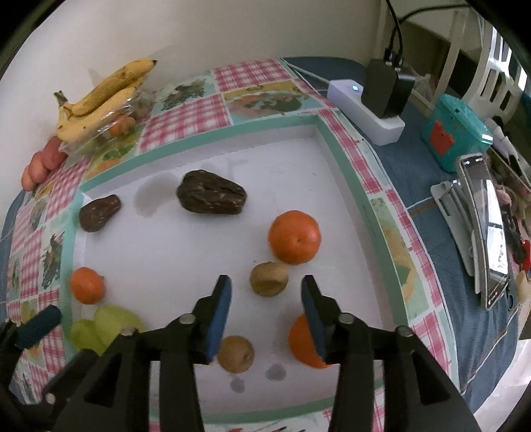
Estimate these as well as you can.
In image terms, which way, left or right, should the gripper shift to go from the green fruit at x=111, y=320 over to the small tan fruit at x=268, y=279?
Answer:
Right
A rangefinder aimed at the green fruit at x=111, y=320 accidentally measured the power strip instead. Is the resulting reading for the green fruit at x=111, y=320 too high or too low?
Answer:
Too high
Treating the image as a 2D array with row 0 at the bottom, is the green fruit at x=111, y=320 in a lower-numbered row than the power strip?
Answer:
Yes
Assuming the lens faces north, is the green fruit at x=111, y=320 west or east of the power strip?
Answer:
West
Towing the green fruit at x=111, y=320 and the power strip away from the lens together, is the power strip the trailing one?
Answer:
No
